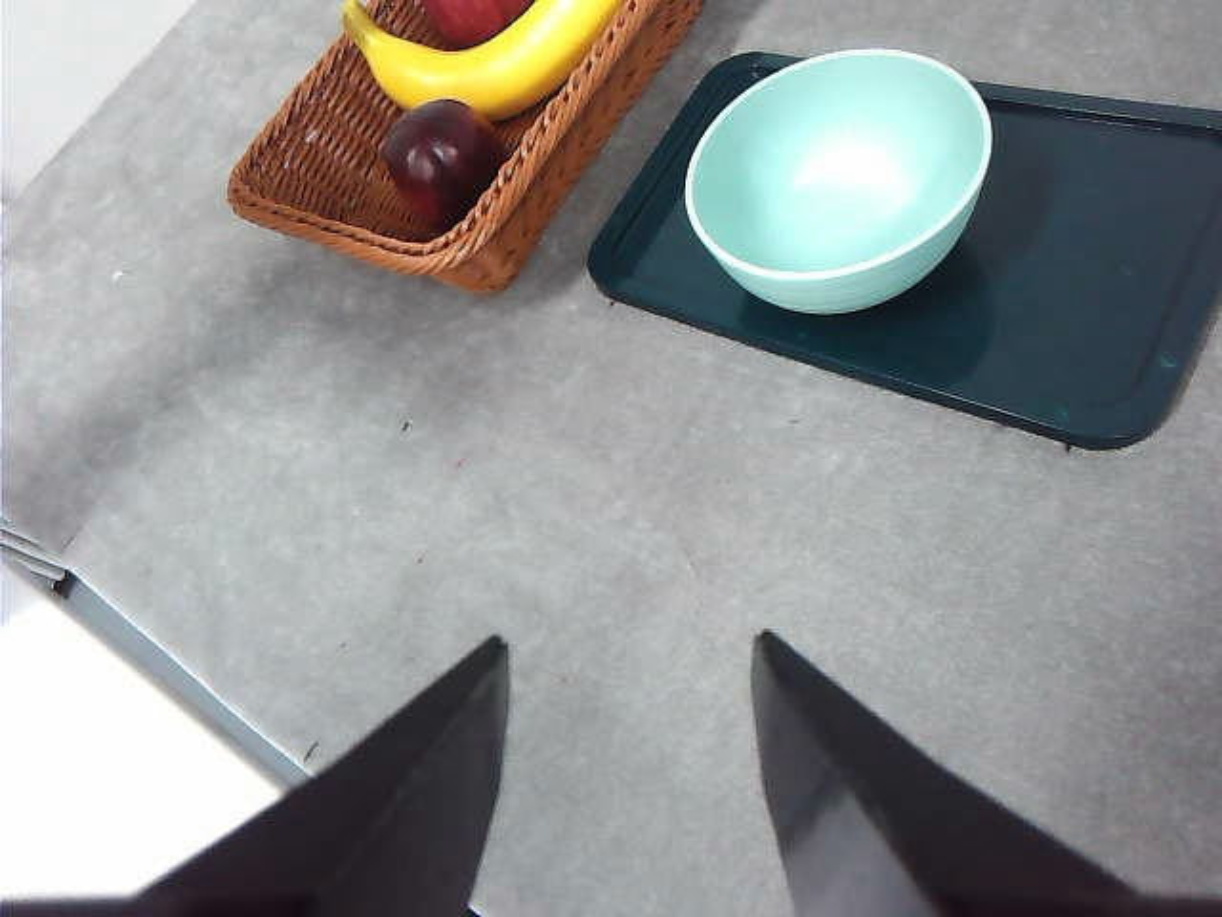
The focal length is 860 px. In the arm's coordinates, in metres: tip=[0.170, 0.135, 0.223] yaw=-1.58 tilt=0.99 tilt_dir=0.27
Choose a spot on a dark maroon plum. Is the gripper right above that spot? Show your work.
Dark maroon plum: at (442, 157)
Where the gripper would land: (859, 856)
Error right in the image ~ -0.154 m
Error up in the image ~ 0.320 m
Image right, in the arm's axes = (cos(yaw), sin(yaw)) = (cos(-1.58), sin(-1.58)) = (-0.009, -1.000)
Image up, in the arm's axes = (-sin(yaw), cos(yaw)) = (1.000, -0.009)
Move = error right * image right + error up * image up = -0.154 * (-0.009, -1.000) + 0.320 * (1.000, -0.009) = (0.321, 0.151) m
Target = tip + move = (0.170, 0.135) + (0.321, 0.151) = (0.491, 0.286) m
Distance to move = sqrt(0.321**2 + 0.151**2) = 0.355 m
Lined up (within 0.02 m)? 0.355 >= 0.02, so no
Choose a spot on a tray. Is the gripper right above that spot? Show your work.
Tray: at (1089, 287)
Where the gripper would land: (859, 856)
Error right in the image ~ 0.118 m
Error up in the image ~ 0.202 m
Image right, in the arm's axes = (cos(yaw), sin(yaw)) = (cos(-1.58), sin(-1.58)) = (-0.009, -1.000)
Image up, in the arm's axes = (-sin(yaw), cos(yaw)) = (1.000, -0.009)
Move = error right * image right + error up * image up = 0.118 * (-0.009, -1.000) + 0.202 * (1.000, -0.009) = (0.201, -0.120) m
Target = tip + move = (0.170, 0.135) + (0.201, -0.120) = (0.371, 0.015) m
Distance to move = sqrt(0.201**2 + (-0.120)**2) = 0.234 m
Lined up (within 0.02 m)? 0.234 >= 0.02, so no
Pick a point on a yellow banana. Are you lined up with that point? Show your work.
Yellow banana: at (501, 63)
Where the gripper would land: (859, 856)
Error right in the image ~ -0.129 m
Error up in the image ~ 0.388 m
Image right, in the arm's axes = (cos(yaw), sin(yaw)) = (cos(-1.58), sin(-1.58)) = (-0.009, -1.000)
Image up, in the arm's axes = (-sin(yaw), cos(yaw)) = (1.000, -0.009)
Move = error right * image right + error up * image up = -0.129 * (-0.009, -1.000) + 0.388 * (1.000, -0.009) = (0.389, 0.126) m
Target = tip + move = (0.170, 0.135) + (0.389, 0.126) = (0.559, 0.261) m
Distance to move = sqrt(0.389**2 + 0.126**2) = 0.409 m
Lined up (within 0.02 m)? 0.409 >= 0.02, so no
